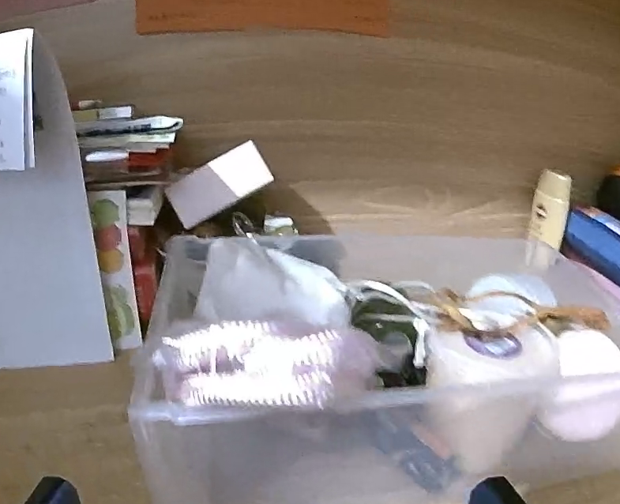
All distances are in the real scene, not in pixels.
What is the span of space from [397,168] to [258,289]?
0.257 metres

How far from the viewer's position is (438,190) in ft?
1.497

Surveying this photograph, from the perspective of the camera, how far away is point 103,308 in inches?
11.24

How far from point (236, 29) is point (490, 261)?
263 millimetres

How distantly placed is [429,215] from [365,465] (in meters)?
0.326

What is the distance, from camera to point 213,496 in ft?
0.552

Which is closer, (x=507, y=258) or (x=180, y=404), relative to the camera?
(x=180, y=404)

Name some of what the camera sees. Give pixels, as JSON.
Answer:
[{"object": "clear storage box", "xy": [400, 467]}]

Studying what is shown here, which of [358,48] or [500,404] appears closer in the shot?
[500,404]

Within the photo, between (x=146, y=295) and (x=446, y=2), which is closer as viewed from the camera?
(x=146, y=295)

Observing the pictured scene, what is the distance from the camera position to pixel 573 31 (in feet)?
1.374

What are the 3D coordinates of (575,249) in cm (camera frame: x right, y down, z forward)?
(26.7, -1.4, 44.0)

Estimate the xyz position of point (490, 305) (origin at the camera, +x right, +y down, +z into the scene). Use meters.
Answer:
(0.094, 0.025, 0.239)

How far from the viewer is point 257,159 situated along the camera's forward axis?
336 mm

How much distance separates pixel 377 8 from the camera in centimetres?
38.1

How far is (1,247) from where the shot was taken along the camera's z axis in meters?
0.255

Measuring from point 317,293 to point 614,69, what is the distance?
46.2 centimetres

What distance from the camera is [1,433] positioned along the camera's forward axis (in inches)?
8.82
